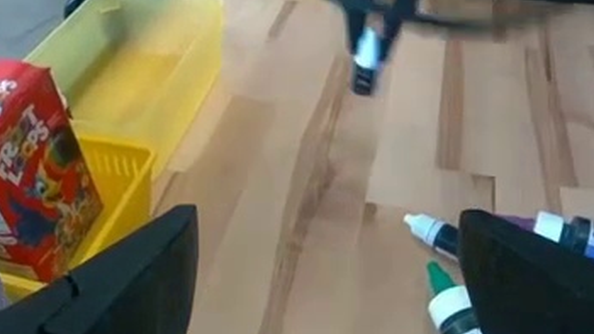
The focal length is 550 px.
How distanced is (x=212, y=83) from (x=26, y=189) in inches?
8.89

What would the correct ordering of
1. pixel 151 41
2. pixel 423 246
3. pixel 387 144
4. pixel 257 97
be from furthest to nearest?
pixel 151 41 > pixel 257 97 > pixel 387 144 > pixel 423 246

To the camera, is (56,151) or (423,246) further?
(423,246)

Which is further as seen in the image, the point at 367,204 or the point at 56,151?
the point at 367,204

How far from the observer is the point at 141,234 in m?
0.090

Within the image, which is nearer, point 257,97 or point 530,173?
point 530,173

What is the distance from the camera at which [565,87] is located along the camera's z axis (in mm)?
474

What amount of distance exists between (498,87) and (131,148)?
0.312 metres

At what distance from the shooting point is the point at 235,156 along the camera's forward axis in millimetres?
425

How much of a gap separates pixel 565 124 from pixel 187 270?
0.417m

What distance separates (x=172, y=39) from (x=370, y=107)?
19.7 centimetres

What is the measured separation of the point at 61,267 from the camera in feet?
1.125

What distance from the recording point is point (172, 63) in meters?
0.510

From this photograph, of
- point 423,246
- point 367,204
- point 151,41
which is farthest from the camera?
point 151,41

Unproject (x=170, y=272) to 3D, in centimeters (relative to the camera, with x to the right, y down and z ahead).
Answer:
(-2.0, 1.6, 8.7)

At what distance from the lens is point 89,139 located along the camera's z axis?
1.167 feet

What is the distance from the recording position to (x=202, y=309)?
1.087ft

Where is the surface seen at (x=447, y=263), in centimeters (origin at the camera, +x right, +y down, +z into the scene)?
(9.3, 6.0, 34.9)

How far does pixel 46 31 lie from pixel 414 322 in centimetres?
226.9

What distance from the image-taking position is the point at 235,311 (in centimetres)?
33.1

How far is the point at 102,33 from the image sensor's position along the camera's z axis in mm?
507

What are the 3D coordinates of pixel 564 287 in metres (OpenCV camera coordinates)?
(0.036, 0.016, 0.075)

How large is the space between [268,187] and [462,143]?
0.507ft
